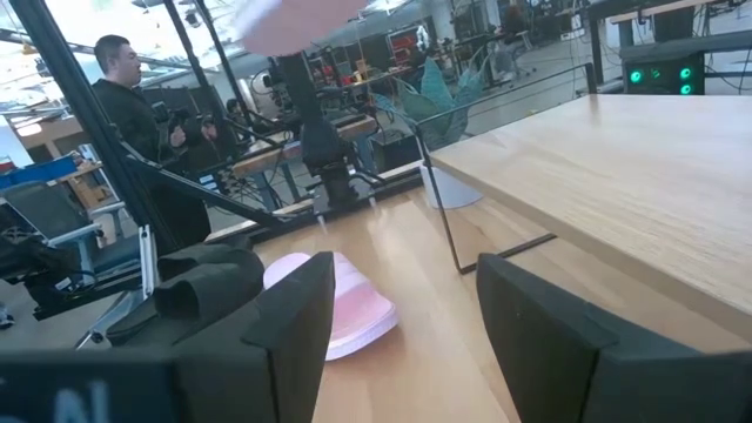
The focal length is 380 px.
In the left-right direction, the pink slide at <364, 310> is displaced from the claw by 2.1 centimetres left.
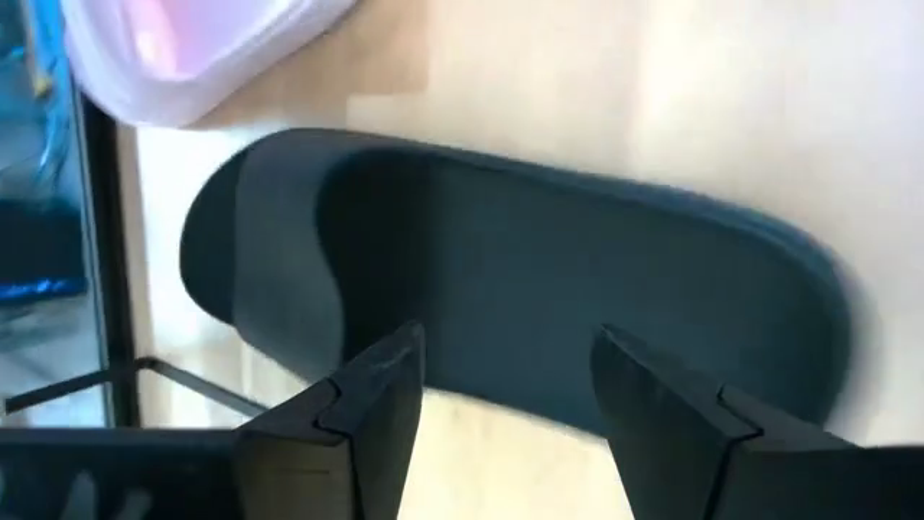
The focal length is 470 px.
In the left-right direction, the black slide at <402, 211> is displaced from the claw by 3.7 centimetres left.
